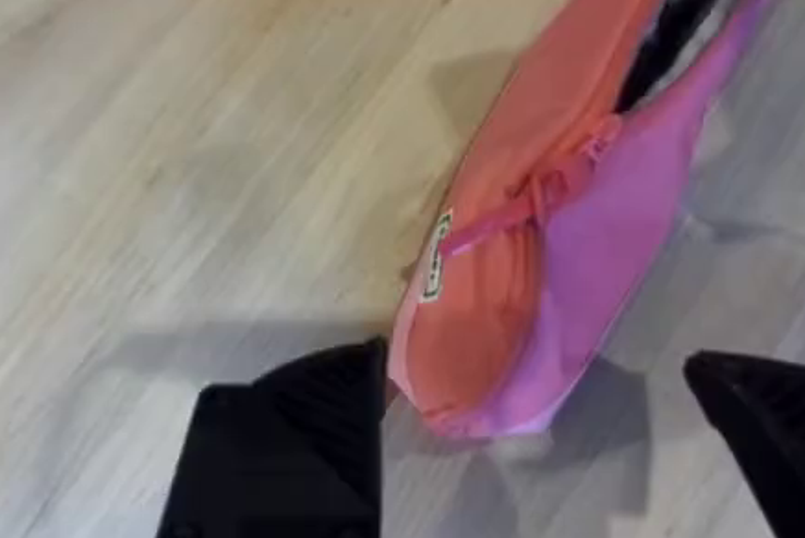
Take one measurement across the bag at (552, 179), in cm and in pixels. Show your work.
Physical span ≈ 9.1 cm
Opposite edges: (474, 140), (665, 236)
Span in the image = √((665 - 474)² + (236 - 140)²) = 214 px
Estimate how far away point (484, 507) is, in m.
0.301
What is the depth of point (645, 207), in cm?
27.1
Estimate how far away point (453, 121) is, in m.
0.322
